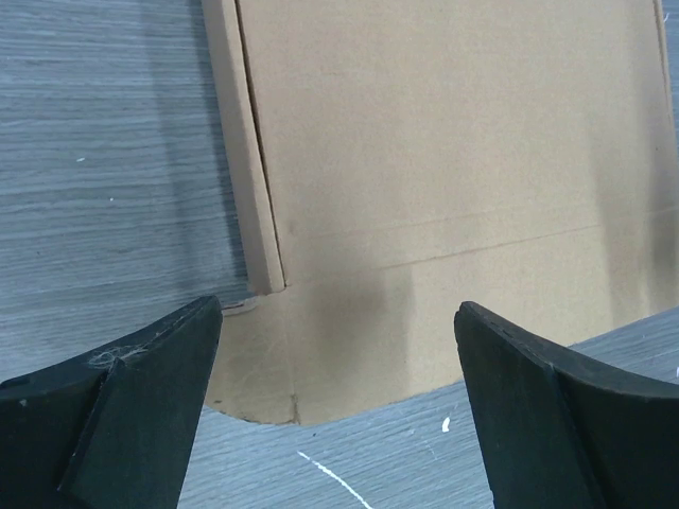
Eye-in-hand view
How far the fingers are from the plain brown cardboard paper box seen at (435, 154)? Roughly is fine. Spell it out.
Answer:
Eight centimetres
